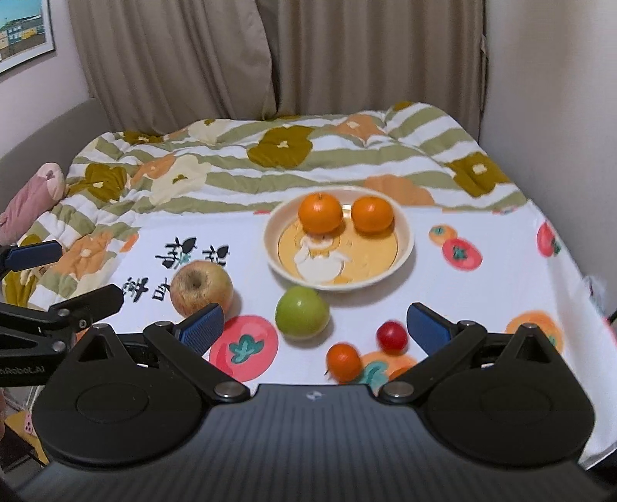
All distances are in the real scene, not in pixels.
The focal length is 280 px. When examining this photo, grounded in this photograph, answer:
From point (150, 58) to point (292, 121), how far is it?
88.4cm

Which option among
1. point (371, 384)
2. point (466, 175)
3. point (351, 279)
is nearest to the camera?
point (371, 384)

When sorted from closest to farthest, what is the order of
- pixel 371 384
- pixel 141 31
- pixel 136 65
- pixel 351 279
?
pixel 371 384
pixel 351 279
pixel 141 31
pixel 136 65

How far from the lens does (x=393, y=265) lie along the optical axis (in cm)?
33.9

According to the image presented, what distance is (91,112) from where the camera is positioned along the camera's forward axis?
1159mm

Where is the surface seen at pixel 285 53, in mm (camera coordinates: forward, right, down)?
(1085, -116, -817)

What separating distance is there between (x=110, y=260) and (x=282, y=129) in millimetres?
777

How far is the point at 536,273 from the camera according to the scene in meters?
0.308

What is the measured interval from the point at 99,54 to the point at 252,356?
1.787 m

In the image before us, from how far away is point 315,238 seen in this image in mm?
398

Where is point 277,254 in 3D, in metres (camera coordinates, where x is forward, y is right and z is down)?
(0.375, -0.045, 0.022)

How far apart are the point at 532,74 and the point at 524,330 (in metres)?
1.168

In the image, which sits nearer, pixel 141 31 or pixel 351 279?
pixel 351 279

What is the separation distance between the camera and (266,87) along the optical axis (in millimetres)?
1121

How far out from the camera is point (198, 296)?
0.916 ft

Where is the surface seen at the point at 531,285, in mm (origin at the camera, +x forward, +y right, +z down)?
(296, 292, 64)

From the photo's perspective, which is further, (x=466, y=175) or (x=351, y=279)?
(x=466, y=175)

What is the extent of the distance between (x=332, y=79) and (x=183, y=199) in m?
0.886

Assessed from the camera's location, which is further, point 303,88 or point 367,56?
point 303,88

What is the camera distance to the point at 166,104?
4.355ft

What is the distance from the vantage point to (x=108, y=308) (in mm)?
132

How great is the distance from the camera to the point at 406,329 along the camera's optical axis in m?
0.285

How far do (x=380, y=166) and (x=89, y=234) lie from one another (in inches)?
40.29
